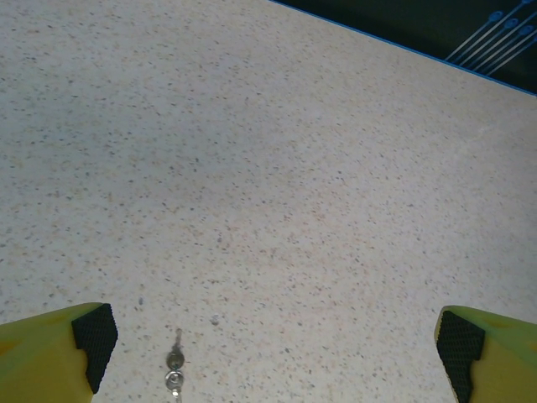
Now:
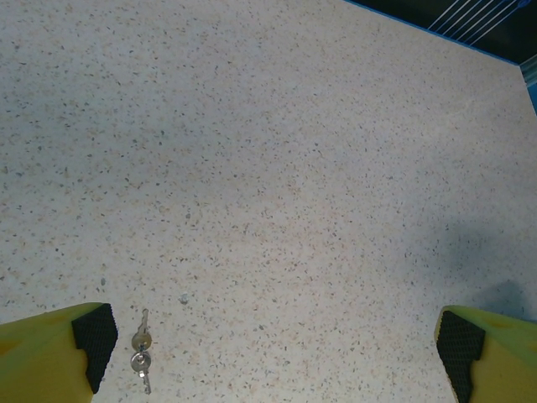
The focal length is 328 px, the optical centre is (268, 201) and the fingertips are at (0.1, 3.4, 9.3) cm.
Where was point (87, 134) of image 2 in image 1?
[129, 161]
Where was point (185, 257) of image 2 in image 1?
[217, 279]
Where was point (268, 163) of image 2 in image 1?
[294, 190]
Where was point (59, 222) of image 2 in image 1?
[102, 243]
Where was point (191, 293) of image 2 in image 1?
[222, 314]
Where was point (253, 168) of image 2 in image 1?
[281, 195]
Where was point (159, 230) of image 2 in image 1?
[193, 253]
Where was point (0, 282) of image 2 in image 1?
[50, 299]
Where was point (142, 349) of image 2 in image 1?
[176, 368]
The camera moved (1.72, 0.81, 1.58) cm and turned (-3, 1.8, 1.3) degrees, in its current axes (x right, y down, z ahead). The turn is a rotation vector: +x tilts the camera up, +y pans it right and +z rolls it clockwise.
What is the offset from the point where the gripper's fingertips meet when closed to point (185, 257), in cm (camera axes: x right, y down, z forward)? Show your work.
In image 1: (217, 279)
Lens distortion: small
With the camera's turn undone = (217, 279) rotated by (3, -1.8, -1.3) degrees = (209, 263)
Disparity in x = 209 − 185 = 24 px
Pixels from centre = 209 − 268 = -59 px
Depth = (focal length × move right − pixels from centre × move ahead) / disparity = (328 × 1.72 − (-59) × 1.58) / 24 = (564.16 − (-93.22)) / 24 = 657.38 / 24 = 27.4 cm
Right of the camera = (x − centre x) × depth / focal length = (185 − 268) × 27.4 / 328 = -6.9 cm
Down from the camera = (y − centre y) × depth / focal length = (257 − 201) × 27.4 / 328 = 4.7 cm
From the fingertips = (right, down, depth) − fingertips = (-6.9, 4.7, 27.4) − (0.1, 3.4, 9.3) = (-7.0, 1.3, 18.1) cm
Between the fingers? no
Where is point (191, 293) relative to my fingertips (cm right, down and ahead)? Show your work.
In image 1: (222, 314)
Lens distortion: small
With the camera's turn undone = (222, 314) rotated by (3, -1.8, -1.3) degrees = (215, 297)
Disparity in x = 215 − 191 = 24 px
Pixels from centre = 215 − 268 = -53 px
Depth = (focal length × move right − pixels from centre × move ahead) / disparity = (328 × 1.72 − (-53) × 1.58) / 24 = (564.16 − (-83.74)) / 24 = 647.9 / 24 = 27.0 cm
Right of the camera = (x − centre x) × depth / focal length = (191 − 268) × 27.0 / 328 = -6.3 cm
Down from the camera = (y − centre y) × depth / focal length = (293 − 201) × 27.0 / 328 = 7.6 cm
From the fingertips = (right, down, depth) − fingertips = (-6.3, 7.6, 27.0) − (0.1, 3.4, 9.3) = (-6.4, 4.2, 17.7) cm
Between the fingers? no
